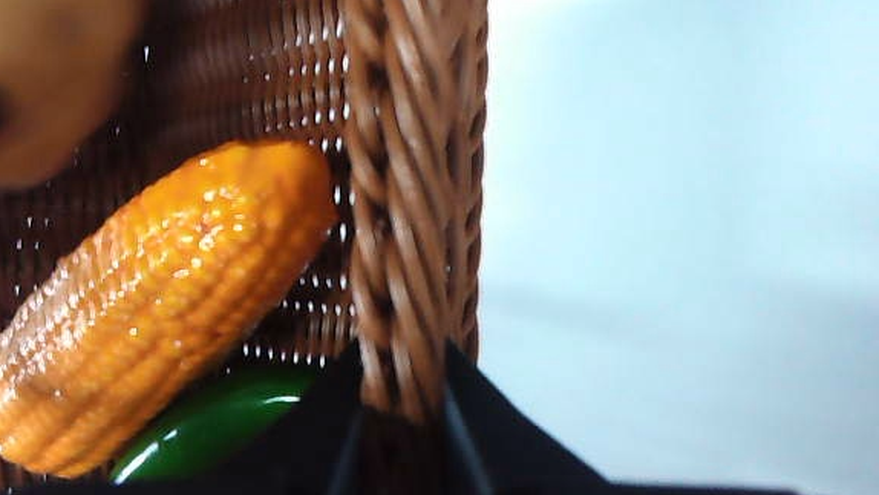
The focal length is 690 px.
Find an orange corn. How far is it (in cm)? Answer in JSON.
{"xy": [160, 293], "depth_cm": 14.7}
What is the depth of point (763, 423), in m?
0.258
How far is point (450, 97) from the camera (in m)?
0.111
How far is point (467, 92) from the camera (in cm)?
12.2
